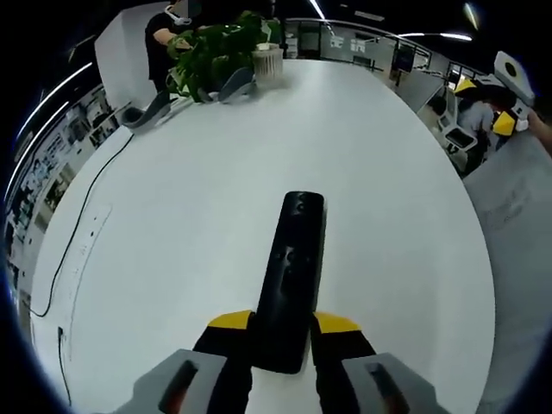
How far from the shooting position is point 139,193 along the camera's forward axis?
7.95 inches

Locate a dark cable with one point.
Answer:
(74, 232)

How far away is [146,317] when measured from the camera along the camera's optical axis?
115mm

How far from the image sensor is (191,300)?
128 millimetres

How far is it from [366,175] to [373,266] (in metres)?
0.114

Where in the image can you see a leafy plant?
[210,53]

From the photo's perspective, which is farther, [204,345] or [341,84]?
[341,84]

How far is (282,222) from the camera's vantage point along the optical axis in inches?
5.93

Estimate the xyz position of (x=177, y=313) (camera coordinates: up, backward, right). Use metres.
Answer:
(-0.076, -0.121, -0.093)

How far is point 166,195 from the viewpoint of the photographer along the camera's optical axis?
0.195m

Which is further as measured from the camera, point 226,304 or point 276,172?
point 276,172

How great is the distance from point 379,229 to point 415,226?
4.8 cm

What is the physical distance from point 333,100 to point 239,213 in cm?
36.1

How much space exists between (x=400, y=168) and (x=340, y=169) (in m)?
0.095

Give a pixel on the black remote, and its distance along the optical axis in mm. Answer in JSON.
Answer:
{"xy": [291, 278], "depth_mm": 121}

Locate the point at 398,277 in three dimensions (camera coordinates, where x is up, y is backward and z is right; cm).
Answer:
(-4.7, -13.3, 9.9)

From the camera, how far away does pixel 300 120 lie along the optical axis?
0.279 m

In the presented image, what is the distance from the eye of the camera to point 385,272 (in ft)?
0.449

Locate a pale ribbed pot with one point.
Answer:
[268,62]

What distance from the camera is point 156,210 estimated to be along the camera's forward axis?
18.1 centimetres

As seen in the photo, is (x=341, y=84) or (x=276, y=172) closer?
(x=276, y=172)
